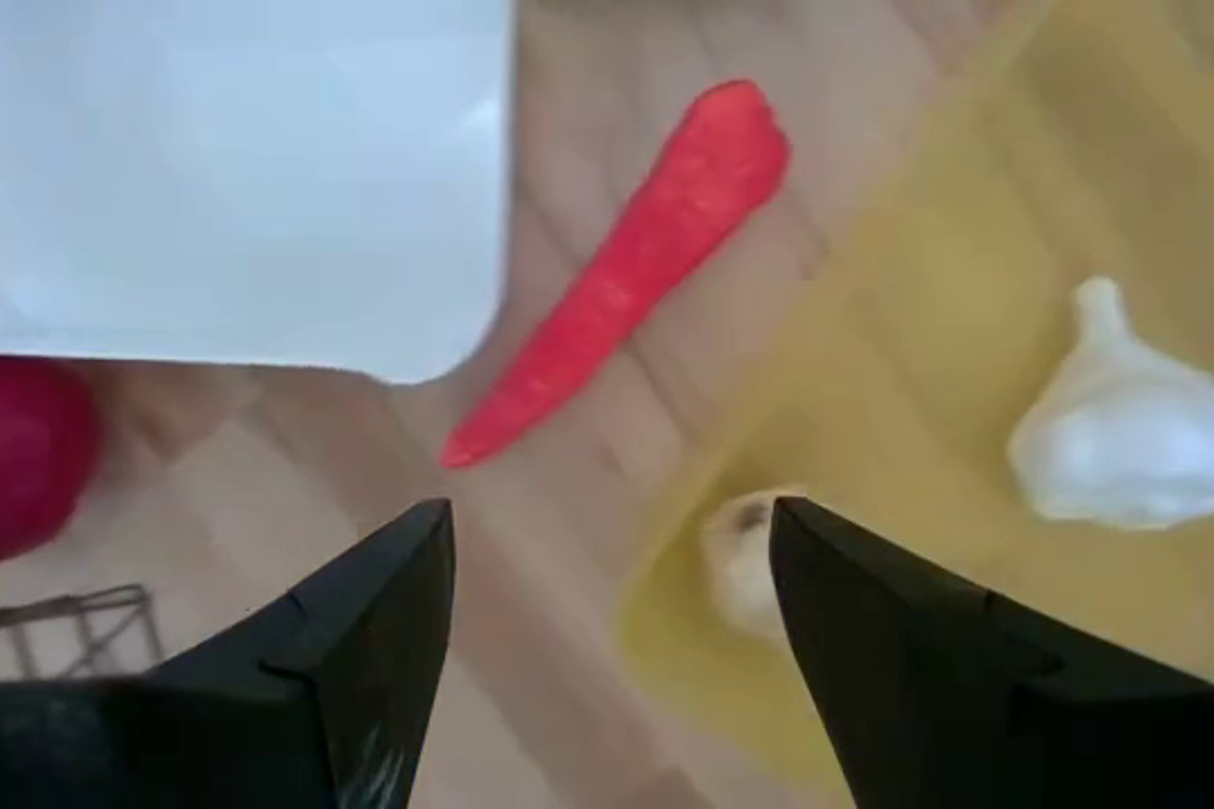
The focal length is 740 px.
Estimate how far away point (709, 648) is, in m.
0.26
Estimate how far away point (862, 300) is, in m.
0.24
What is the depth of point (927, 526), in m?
0.24
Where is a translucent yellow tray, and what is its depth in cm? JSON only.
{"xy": [943, 338], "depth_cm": 23.9}
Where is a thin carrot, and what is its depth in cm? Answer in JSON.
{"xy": [621, 266], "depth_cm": 21.5}
